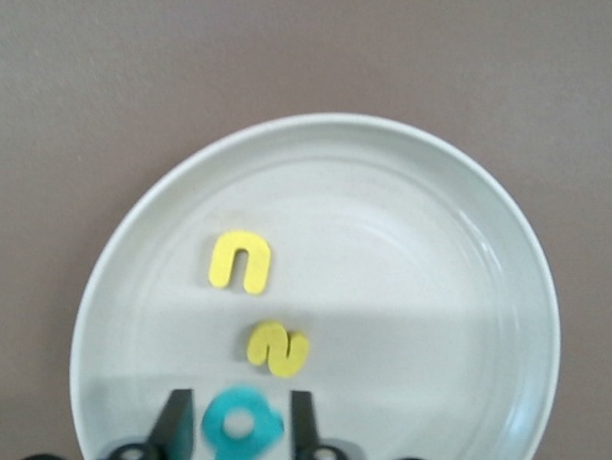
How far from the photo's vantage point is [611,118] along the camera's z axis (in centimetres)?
23.8

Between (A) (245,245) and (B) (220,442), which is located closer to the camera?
(B) (220,442)

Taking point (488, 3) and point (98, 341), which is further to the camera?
point (488, 3)

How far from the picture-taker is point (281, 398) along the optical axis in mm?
204

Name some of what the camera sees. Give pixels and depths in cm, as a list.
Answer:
- beige plate (433, 257): 21.3 cm

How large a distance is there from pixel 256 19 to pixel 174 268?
0.107m

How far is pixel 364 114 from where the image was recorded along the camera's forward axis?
0.209 metres

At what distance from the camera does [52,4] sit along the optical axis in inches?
6.99

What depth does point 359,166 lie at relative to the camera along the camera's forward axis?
0.199m

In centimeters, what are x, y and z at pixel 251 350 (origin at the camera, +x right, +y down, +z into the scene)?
(-2.2, 4.9, 19.2)

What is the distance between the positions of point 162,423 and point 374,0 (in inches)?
7.23

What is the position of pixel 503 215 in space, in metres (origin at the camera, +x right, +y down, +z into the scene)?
(0.081, -0.006, 0.201)

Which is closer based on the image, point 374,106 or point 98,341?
point 98,341

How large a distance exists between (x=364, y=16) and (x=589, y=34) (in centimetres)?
11.0

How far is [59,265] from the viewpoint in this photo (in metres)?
0.183

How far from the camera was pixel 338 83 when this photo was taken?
206mm

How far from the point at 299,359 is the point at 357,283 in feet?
0.133

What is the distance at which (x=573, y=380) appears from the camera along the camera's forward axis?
9.51 inches
